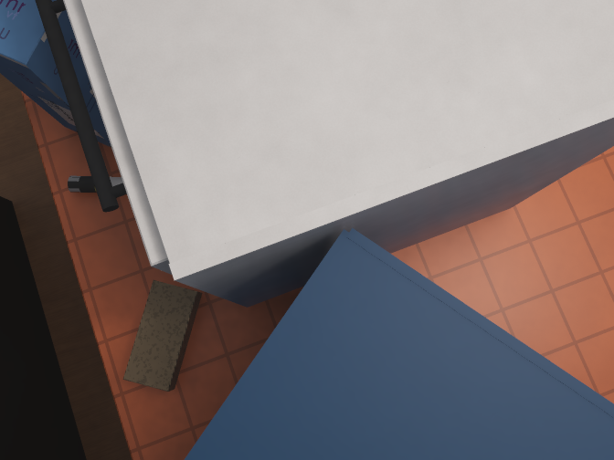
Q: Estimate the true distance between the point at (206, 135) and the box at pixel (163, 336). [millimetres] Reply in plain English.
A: Taking depth into account, the point at (206, 135) and the box at pixel (163, 336) are 346 millimetres apart.
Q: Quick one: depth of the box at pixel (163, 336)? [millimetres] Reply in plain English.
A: In this image, the depth of the box at pixel (163, 336) is roughly 589 millimetres.
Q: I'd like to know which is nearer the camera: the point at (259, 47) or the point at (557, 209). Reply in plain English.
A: Of the point at (259, 47) and the point at (557, 209), the one in front from the camera's view is the point at (259, 47).
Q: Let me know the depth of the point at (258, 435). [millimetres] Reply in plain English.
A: The range from the camera to the point at (258, 435) is 295 millimetres.
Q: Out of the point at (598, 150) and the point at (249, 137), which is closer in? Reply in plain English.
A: Depth-wise, of the point at (598, 150) and the point at (249, 137), the nearer is the point at (249, 137).
